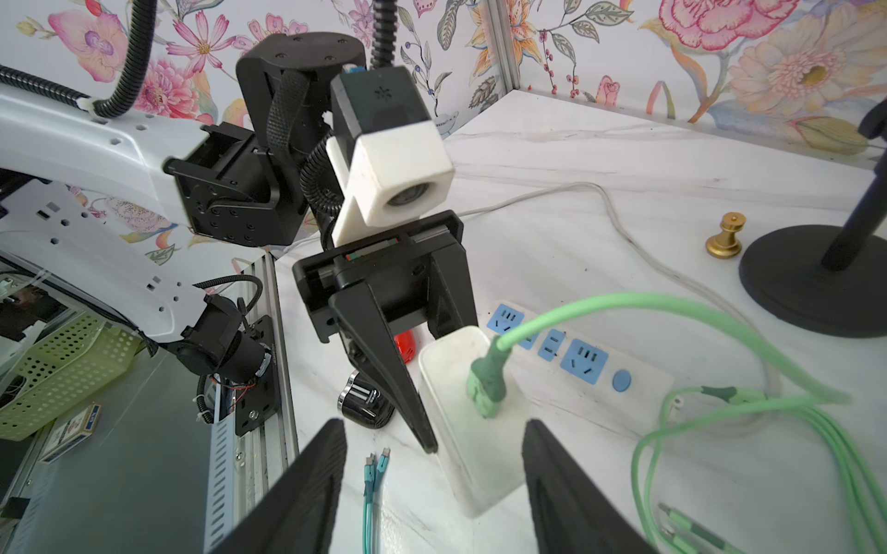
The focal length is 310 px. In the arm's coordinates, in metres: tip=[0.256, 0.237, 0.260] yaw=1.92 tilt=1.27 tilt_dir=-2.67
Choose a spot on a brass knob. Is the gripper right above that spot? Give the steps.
Brass knob: at (726, 237)
Going straight down, the gripper lands at: (453, 459)
Gap right in the picture: about 0.247 m
Gap up in the picture: about 0.221 m
Picture right, in the arm's axes = (cos(yaw), sin(yaw)) = (cos(1.92), sin(1.92)) = (-0.342, 0.940)
Picture up, in the arm's axes = (-sin(yaw), cos(yaw)) = (-0.940, -0.342)
Move = gap right * picture right + gap up * picture up = 0.247 * (-0.342, 0.940) + 0.221 * (-0.940, -0.342) = (-0.292, 0.157) m
New position = tip + move = (0.256, 0.237) + (-0.292, 0.157) = (-0.036, 0.394) m
Length of the move = sqrt((-0.292)^2 + 0.157^2) = 0.332 m
Lined up (within 0.02 m)? 0.332 >= 0.02, so no
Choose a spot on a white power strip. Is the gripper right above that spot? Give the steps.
White power strip: at (586, 365)
Going straight down, the gripper lands at: (453, 459)
Gap right in the picture: about 0.075 m
Gap up in the picture: about 0.118 m
Picture right, in the arm's axes = (cos(yaw), sin(yaw)) = (cos(1.92), sin(1.92)) = (-0.342, 0.940)
Picture up, in the arm's axes = (-sin(yaw), cos(yaw)) = (-0.940, -0.342)
Move = gap right * picture right + gap up * picture up = 0.075 * (-0.342, 0.940) + 0.118 * (-0.940, -0.342) = (-0.137, 0.030) m
New position = tip + move = (0.256, 0.237) + (-0.137, 0.030) = (0.119, 0.267) m
Length of the move = sqrt((-0.137)^2 + 0.030^2) = 0.140 m
Lined up (within 0.02 m)? 0.140 >= 0.02, so no
